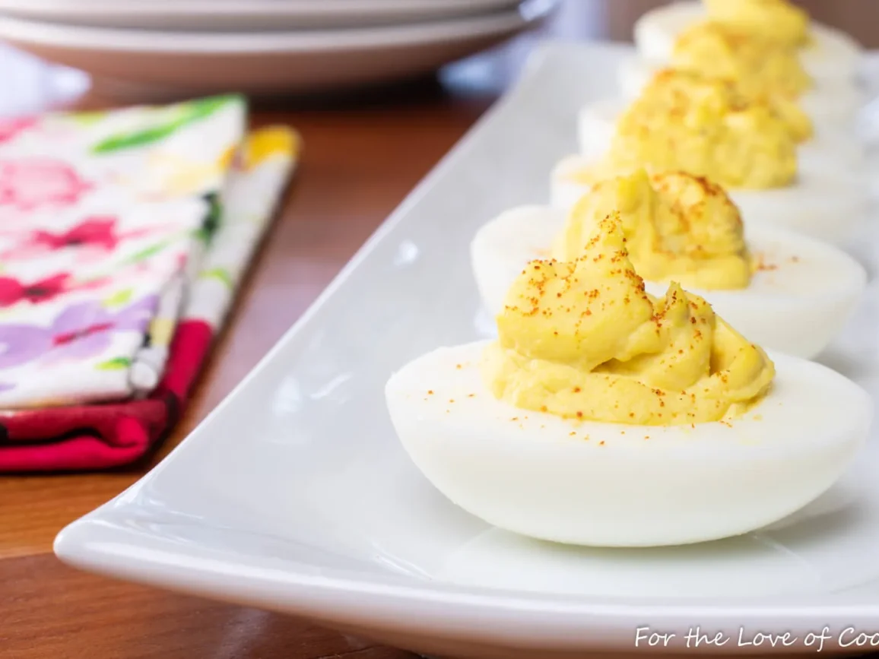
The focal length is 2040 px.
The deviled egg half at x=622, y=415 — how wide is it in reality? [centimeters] Somewhere near 3.6 cm.
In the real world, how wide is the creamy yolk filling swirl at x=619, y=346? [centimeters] 3.1 cm, roughly.
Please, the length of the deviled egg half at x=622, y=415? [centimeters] Around 5.3 cm, longest side.
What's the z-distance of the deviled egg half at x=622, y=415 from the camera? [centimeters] Maybe 22.5 cm.
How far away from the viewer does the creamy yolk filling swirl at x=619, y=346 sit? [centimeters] That's 22.8 cm.
